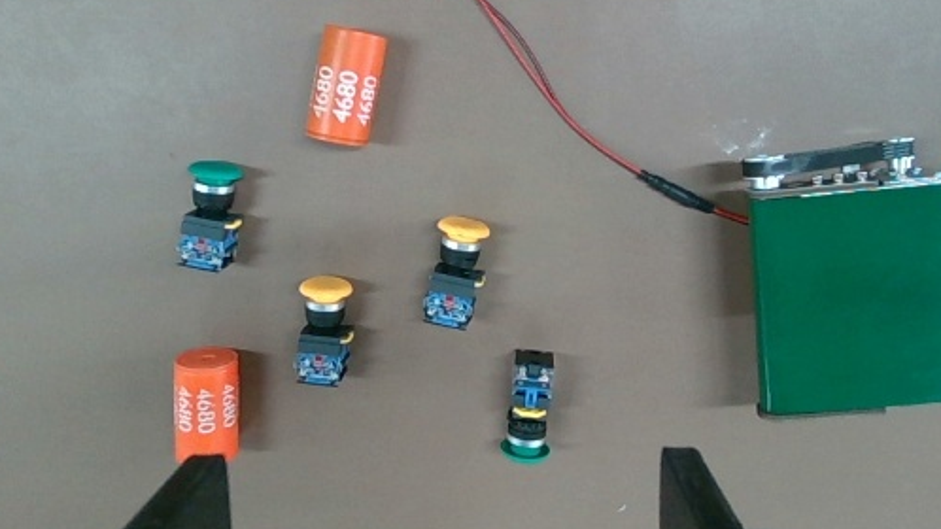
Does shifting the orange cylinder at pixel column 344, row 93 leftward increase its distance from the gripper?
Yes
Suppose the gripper extends 20cm forward. Do the fingertips end up beyond the point level with the orange cylinder?
No
Quick one: down or up in the image to get the gripper clear of the orange cylinder?
Down
Judging by the camera view, is the yellow-capped button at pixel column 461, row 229 within 60cm of the gripper's fingertips, straight-line?
Yes
